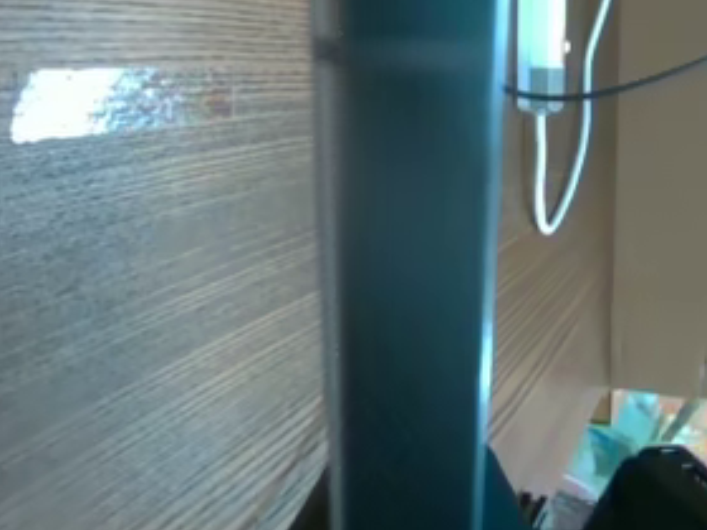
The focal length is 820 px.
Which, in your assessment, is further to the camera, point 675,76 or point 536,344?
point 675,76

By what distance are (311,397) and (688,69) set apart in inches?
27.74

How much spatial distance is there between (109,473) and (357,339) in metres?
0.211

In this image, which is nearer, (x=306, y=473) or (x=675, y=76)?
(x=306, y=473)

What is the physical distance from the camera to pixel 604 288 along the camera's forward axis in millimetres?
925

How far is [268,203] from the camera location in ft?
0.993

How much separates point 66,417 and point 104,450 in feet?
0.063

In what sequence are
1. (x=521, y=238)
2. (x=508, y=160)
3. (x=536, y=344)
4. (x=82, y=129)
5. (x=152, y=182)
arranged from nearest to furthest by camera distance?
(x=82, y=129), (x=152, y=182), (x=508, y=160), (x=521, y=238), (x=536, y=344)

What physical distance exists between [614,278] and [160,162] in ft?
2.664

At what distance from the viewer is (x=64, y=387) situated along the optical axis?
0.227 meters

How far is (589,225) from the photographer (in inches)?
32.50

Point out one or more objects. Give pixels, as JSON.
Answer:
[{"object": "dark band", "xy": [412, 193]}]

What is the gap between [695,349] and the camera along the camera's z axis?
95.2 cm

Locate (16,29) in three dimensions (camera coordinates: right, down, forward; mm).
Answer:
(-81, -57, 200)

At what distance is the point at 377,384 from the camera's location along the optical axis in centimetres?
5.6

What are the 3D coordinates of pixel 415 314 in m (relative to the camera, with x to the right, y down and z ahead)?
(0.004, 0.003, 0.054)

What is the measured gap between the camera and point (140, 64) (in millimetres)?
238

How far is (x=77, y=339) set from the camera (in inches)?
8.99
